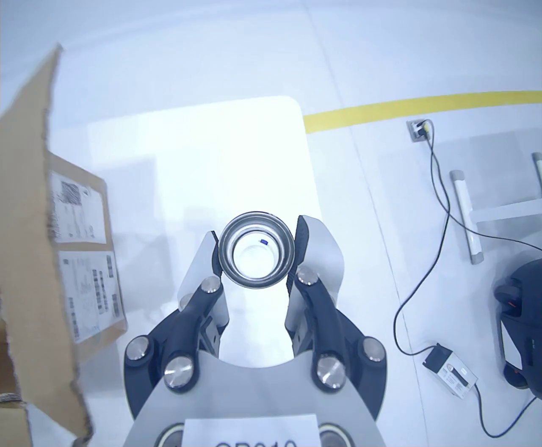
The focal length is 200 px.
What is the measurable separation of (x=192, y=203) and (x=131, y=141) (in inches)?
5.43

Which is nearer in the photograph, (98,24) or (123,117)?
(123,117)

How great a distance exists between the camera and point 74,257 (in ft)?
0.735

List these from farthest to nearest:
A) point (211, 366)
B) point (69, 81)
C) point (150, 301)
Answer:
point (69, 81) → point (150, 301) → point (211, 366)

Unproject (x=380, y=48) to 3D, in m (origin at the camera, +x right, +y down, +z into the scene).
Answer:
(0.683, -1.017, 1.092)

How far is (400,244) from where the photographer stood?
0.970m

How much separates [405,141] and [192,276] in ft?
4.283

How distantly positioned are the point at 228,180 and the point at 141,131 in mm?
158

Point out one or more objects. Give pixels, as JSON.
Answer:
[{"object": "metal ring", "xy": [226, 257]}]

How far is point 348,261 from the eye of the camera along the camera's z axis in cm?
94.1

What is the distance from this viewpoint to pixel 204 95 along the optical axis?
0.972m

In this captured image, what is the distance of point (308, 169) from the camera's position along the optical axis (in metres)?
0.339

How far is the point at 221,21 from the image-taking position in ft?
3.368

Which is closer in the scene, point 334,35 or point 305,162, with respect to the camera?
point 305,162

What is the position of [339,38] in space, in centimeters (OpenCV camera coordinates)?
(43.3, -104.1, 107.4)

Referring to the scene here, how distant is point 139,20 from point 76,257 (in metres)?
1.426

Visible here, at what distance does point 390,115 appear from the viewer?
104.8 cm

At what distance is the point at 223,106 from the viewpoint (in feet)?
1.098
